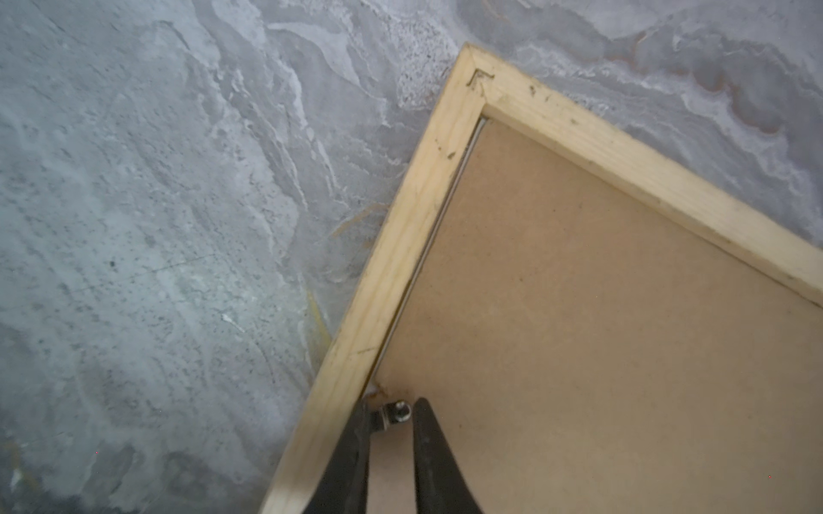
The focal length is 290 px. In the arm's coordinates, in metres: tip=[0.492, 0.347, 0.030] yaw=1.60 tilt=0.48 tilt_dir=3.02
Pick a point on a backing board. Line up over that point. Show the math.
Backing board: at (578, 310)
Spot straight below the gripper: (388, 408)
Error right in the image ≈ 0.071 m
Error up in the image ≈ 0.030 m
Image right, in the arm's axes = (cos(yaw), sin(yaw)) = (cos(1.60), sin(1.60)) = (-0.029, 1.000)
Image up, in the arm's axes = (-sin(yaw), cos(yaw)) = (-1.000, -0.029)
Move = error right × image right + error up × image up = 0.071 × (-0.029, 1.000) + 0.030 × (-1.000, -0.029) = (-0.032, 0.070) m
Goal = tip + move = (0.492, 0.347) + (-0.032, 0.070) = (0.460, 0.417) m
Length of the move = √((-0.032)² + 0.070²) = 0.077 m
Lined up to begin with (within 0.02 m)? 0.077 ≥ 0.02, so no
